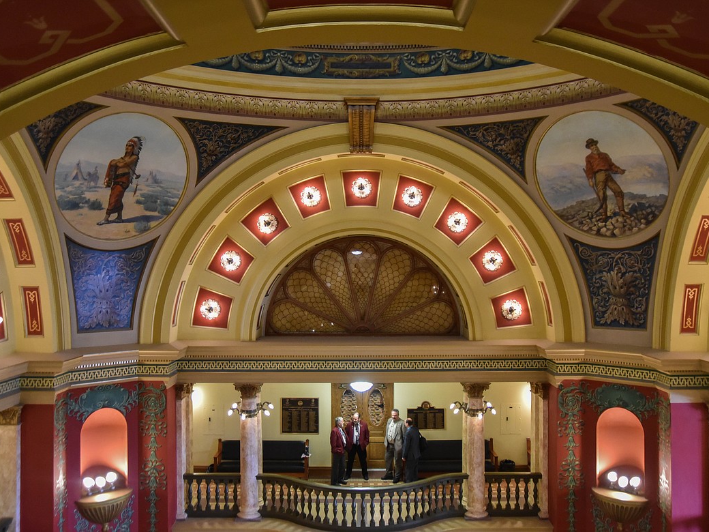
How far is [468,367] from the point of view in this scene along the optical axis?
1395 cm

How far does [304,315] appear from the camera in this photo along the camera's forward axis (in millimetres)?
15639

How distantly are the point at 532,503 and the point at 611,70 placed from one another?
38.3 feet

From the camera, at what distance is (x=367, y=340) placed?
14.8 meters

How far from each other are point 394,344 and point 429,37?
10.1 metres

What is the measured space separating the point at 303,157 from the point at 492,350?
5.74m

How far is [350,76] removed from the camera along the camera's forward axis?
11.8 metres

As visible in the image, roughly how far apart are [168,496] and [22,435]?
3.14 metres

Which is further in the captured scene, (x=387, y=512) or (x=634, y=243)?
(x=387, y=512)

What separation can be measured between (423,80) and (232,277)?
5.98 m

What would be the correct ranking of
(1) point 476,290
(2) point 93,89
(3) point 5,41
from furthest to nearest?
(1) point 476,290 → (2) point 93,89 → (3) point 5,41

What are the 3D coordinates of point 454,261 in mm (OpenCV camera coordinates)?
(2246, -100, 14449)

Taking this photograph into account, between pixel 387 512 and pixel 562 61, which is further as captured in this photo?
pixel 387 512

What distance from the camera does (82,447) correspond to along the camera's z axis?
41.8ft

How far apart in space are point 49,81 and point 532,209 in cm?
1013

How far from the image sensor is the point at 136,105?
436 inches

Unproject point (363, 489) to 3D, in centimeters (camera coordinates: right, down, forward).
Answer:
(20, 479, 1378)

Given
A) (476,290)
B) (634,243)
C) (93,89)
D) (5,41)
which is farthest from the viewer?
(476,290)

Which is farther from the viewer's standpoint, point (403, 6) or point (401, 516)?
point (401, 516)

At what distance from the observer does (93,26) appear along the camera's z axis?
395 centimetres

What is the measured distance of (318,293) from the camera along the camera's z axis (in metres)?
15.6

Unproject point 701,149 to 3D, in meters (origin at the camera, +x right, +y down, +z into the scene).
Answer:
(5.47, -1.83, 10.11)

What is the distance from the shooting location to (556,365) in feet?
42.5
